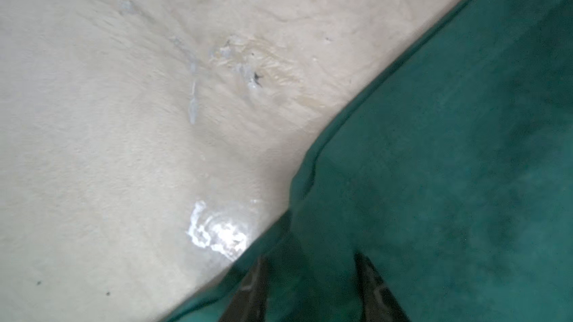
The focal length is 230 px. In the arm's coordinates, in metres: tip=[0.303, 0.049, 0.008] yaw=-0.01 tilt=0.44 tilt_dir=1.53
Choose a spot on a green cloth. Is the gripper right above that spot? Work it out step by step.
Green cloth: at (477, 173)
Where the gripper would land: (310, 262)
Error right in the picture: about 0.068 m
Error up in the picture: about 0.037 m
Picture right, in the arm's axes = (cos(yaw), sin(yaw)) = (cos(-0.01), sin(-0.01)) = (1.000, -0.010)
Picture up, in the arm's axes = (-sin(yaw), cos(yaw)) = (0.010, 1.000)
Move = error right * picture right + error up * picture up = 0.068 * (1.000, -0.010) + 0.037 * (0.010, 1.000) = (0.068, 0.036) m
Target = tip + move = (0.303, 0.049) + (0.068, 0.036) = (0.371, 0.085) m
Length of the move = sqrt(0.068^2 + 0.036^2) = 0.077 m
Lined up (within 0.02 m)? 0.077 >= 0.02, so no
